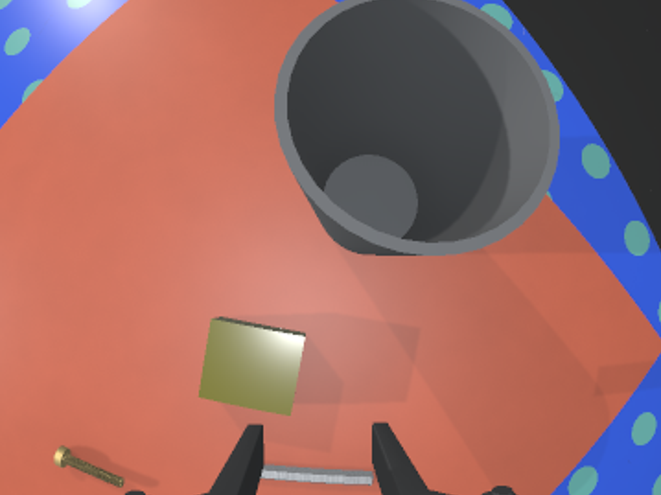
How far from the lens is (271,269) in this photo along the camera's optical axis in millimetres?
211

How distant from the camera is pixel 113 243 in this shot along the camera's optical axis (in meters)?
0.209

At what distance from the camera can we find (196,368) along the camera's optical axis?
0.671ft

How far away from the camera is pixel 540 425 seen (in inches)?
8.16

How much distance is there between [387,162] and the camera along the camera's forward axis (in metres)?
0.215

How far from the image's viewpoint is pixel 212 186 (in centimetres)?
21.5

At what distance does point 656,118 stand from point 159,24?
4.592 feet

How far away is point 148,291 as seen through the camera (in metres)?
0.208

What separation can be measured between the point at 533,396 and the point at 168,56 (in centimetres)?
26.3

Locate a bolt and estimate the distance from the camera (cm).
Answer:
(85, 468), 18.8 cm

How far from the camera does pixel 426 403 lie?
0.678 feet

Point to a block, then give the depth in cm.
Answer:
(251, 365), 18.4 cm

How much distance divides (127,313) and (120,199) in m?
0.057

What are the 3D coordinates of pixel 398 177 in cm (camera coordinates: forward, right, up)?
(21.4, 3.3, 3.4)

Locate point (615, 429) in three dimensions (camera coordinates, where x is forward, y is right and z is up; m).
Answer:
(0.209, 0.164, -0.101)

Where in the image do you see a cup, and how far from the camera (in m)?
(415,124), 0.176 m
